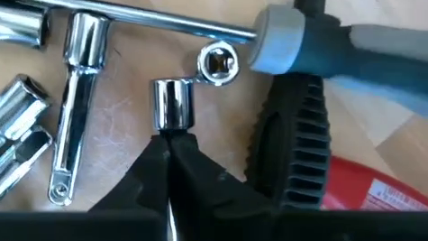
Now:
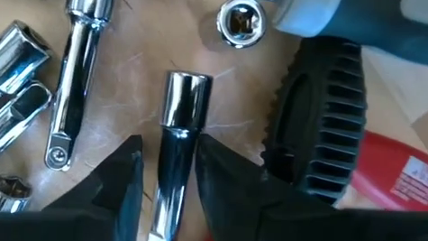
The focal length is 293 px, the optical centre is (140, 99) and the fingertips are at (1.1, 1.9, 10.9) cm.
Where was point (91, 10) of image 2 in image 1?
[85, 60]
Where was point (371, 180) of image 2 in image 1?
[342, 202]
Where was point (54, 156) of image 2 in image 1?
[57, 191]
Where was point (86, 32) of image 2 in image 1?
[81, 80]
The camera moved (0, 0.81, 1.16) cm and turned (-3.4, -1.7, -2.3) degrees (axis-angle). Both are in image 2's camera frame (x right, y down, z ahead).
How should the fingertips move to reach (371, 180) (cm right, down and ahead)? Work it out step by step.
In image 1: (342, 202)
Lens distortion: small
With the camera's turn undone = (342, 202) rotated by (3.4, 1.7, 2.3) degrees = (347, 193)
Disparity in x = 347 - 371 = -24 px
Pixels from centre = 347 - 140 = 207 px
Depth = (focal length * move right - pixels from centre * move ahead) / disparity = (293 * 0 - 207 * 1.16) / (-24) = (0 - 240.12) / (-24) = -240.12 / (-24) = 10.0 cm
Right of the camera = (x - centre x) * depth / focal length = (371 - 140) * 10.0 / 293 = 7.9 cm
Down from the camera = (y - centre y) * depth / focal length = (180 - 99) * 10.0 / 293 = 2.8 cm
From the fingertips = (right, down, depth) - fingertips = (7.9, 2.8, 10.0) - (1.1, 1.9, 10.9) = (6.8, 0.9, -0.9) cm
Between the fingers? no
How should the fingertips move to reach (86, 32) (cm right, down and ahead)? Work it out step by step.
In image 1: (81, 80)
Lens distortion: small
With the camera's turn undone = (81, 80) rotated by (3.4, 1.7, 2.3) degrees = (91, 60)
Disparity in y = 60 - 32 = 28 px
Pixels from centre = 60 - 99 = -39 px
Depth = (focal length * move down - pixels from centre * move ahead) / disparity = (293 * 0.81 - (-39) * 1.16) / 28 = (237.33 - (-45.24)) / 28 = 282.57 / 28 = 10.1 cm
Right of the camera = (x - centre x) * depth / focal length = (86 - 140) * 10.1 / 293 = -1.9 cm
Down from the camera = (y - centre y) * depth / focal length = (32 - 99) * 10.1 / 293 = -2.3 cm
From the fingertips = (right, down, depth) - fingertips = (-1.9, -2.3, 10.1) - (1.1, 1.9, 10.9) = (-3.0, -4.2, -0.8) cm
Between the fingers? no
